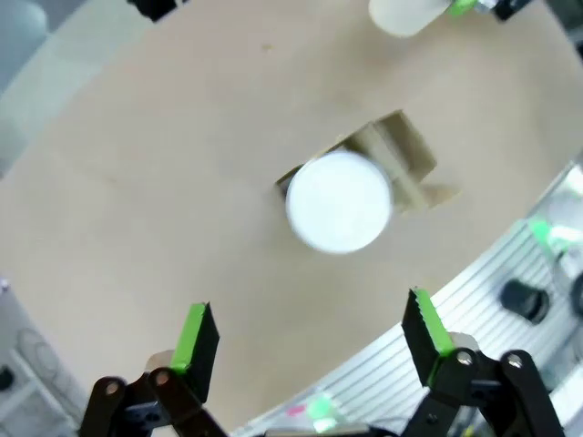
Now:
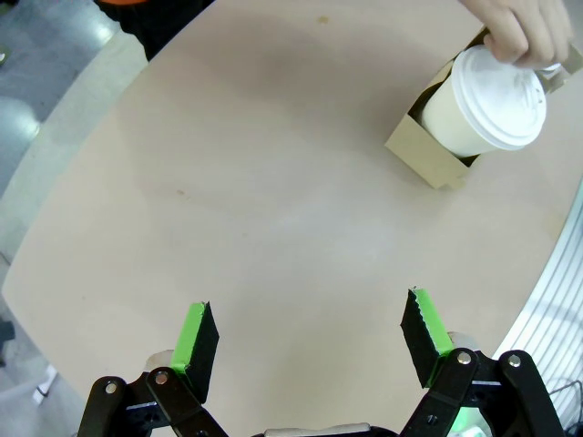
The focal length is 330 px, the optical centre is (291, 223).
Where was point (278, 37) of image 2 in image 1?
[223, 59]
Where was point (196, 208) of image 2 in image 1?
[123, 199]
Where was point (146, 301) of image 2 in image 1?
[78, 258]
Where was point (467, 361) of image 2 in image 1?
on the gripper
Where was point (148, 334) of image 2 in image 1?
[77, 281]
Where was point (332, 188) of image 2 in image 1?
[225, 210]
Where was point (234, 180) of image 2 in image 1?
[154, 184]
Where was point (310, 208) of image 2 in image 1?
[204, 222]
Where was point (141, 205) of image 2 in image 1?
[86, 184]
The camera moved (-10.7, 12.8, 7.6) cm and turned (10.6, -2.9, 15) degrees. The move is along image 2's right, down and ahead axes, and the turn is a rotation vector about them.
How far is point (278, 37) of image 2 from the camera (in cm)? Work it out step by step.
Same point in image 1: (223, 59)
Lens distortion: too large to triangulate
Depth by eye ≈ 40.2 cm
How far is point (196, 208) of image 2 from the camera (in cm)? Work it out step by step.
Same point in image 1: (123, 199)
Lens distortion: too large to triangulate
Depth by eye ≈ 38.0 cm
